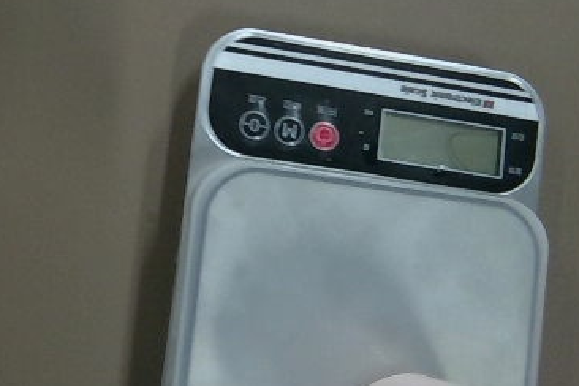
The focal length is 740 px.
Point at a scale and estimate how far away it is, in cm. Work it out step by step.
Pixel: (323, 299)
Edge pixels: (177, 271), (541, 317)
Size in pixels = √((541 − 177)² + (317 − 271)²) = 367 px
Physical size ≈ 14.5 cm
Distance = focal length × physical size ÷ size in pixels = 740 × 14.5 ÷ 367 = 29.2 cm
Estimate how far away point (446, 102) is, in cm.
30.8
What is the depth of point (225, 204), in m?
0.279
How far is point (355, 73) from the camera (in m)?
0.303
